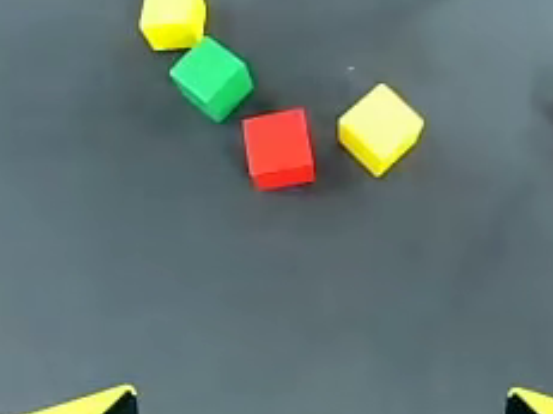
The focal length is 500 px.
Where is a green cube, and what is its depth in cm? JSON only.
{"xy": [209, 75], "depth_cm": 25.0}
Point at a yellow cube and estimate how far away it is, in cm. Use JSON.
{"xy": [379, 128], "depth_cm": 24.0}
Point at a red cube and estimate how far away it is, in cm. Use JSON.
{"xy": [278, 147], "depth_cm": 24.0}
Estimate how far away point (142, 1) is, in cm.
29.8
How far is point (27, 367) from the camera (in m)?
0.25
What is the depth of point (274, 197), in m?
0.27
